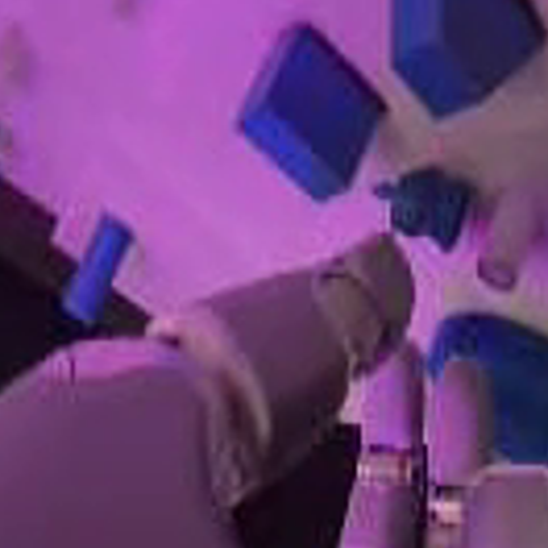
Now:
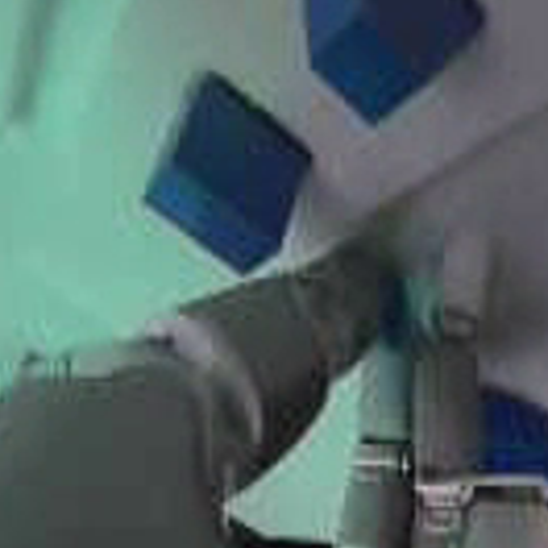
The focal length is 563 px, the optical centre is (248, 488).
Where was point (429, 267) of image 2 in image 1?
[481, 217]
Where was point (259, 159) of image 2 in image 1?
[340, 107]
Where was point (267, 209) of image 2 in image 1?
[339, 156]
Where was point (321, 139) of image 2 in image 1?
[397, 97]
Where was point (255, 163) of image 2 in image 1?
[335, 111]
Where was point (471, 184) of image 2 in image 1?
[526, 158]
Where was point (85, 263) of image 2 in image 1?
[170, 146]
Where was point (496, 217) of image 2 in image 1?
[546, 190]
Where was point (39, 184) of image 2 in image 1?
[134, 73]
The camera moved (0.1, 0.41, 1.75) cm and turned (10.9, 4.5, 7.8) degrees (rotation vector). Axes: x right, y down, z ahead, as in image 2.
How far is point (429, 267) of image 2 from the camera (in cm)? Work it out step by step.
Same point in image 1: (481, 217)
Lens distortion: too large to triangulate
Estimated depth: about 10.8 cm
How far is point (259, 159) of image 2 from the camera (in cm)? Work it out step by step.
Same point in image 1: (340, 107)
Lens distortion: too large to triangulate
Estimated depth: about 8.2 cm
